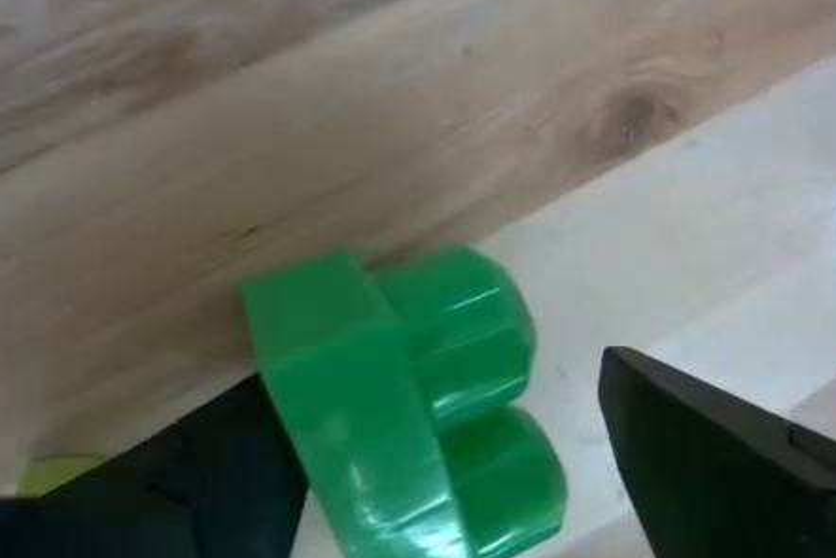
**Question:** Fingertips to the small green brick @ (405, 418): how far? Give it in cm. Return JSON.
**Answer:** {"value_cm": 3.7}

